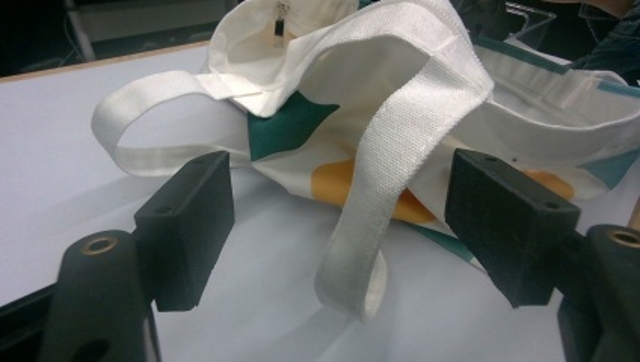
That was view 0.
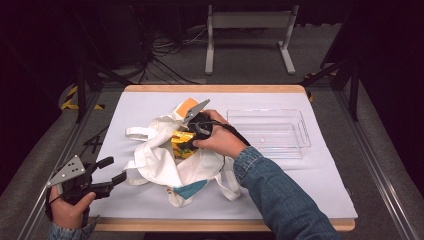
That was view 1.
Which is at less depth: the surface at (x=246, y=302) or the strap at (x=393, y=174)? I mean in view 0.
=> The nearer to the camera, of the surface at (x=246, y=302) and the strap at (x=393, y=174), is the strap at (x=393, y=174).
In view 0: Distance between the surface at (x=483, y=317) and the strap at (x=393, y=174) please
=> The 3D distance between the surface at (x=483, y=317) and the strap at (x=393, y=174) comes to 14.0 centimetres.
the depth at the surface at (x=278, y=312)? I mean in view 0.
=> The distance between the lens and the surface at (x=278, y=312) is 18.2 centimetres.
